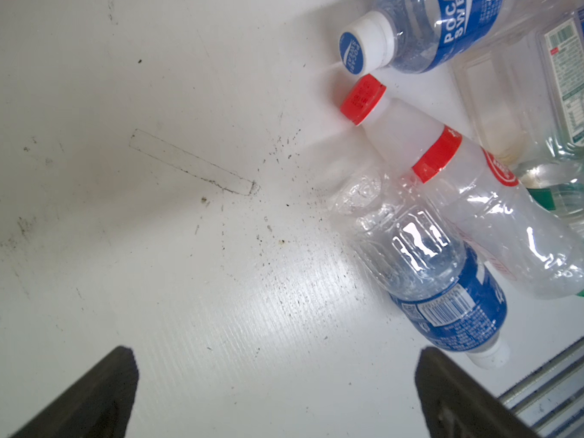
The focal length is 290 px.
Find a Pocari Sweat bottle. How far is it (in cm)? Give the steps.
Position in the image: (431, 274)
Opposite edges: (392, 298), (462, 242)
Span in pixels = √((462 - 392)² + (298 - 242)²) = 90 px
Actual span ≈ 5.5 cm
Depth = focal length × actual span / span in pixels = 290 × 5.5 / 90 = 17.7 cm
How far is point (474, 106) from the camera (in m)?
0.231
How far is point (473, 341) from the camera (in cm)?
18.2
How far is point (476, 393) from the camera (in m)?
0.072
